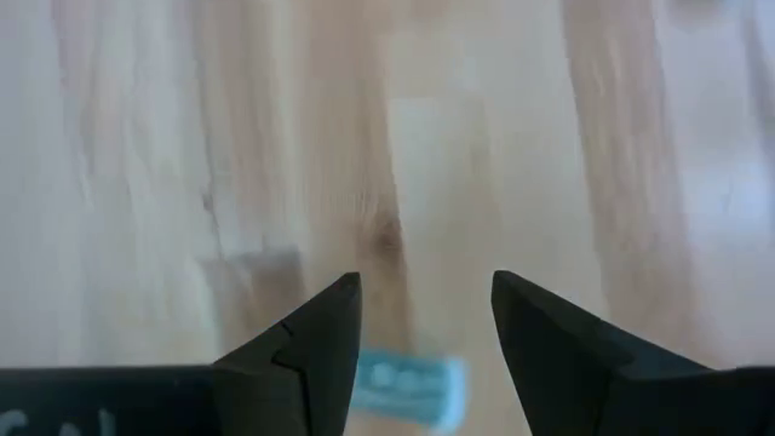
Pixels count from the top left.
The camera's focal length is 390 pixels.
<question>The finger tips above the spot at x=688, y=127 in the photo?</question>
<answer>No.</answer>
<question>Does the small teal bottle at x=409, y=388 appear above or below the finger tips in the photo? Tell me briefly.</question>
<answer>In the photo, the small teal bottle at x=409, y=388 is below the finger tips.</answer>
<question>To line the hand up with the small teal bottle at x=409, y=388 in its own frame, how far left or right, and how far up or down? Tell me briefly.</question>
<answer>Go 0.3 centimetres to the left and 6.5 centimetres down.</answer>
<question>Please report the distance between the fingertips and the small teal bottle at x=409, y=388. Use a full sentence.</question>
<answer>The small teal bottle at x=409, y=388 sits 7.3 centimetres from the gripper's fingertips.</answer>
